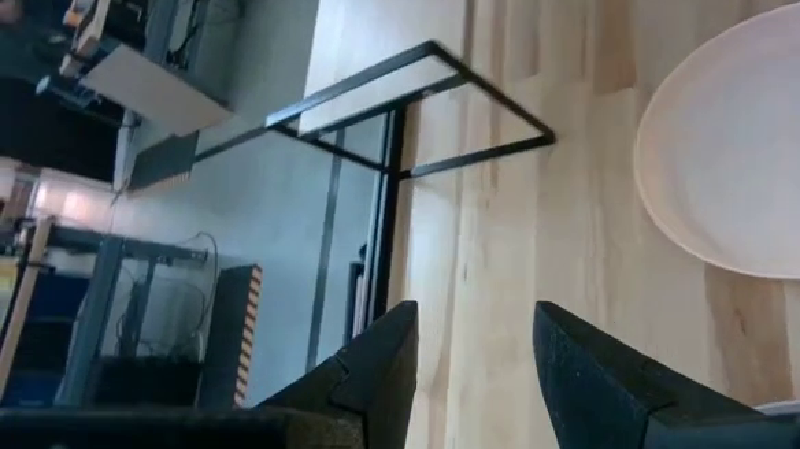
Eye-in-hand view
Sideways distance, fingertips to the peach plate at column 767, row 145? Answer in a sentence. The off-center distance of the peach plate at column 767, row 145 from the gripper centerline is 21.5 centimetres right.
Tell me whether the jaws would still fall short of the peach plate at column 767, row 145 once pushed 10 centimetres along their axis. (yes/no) yes
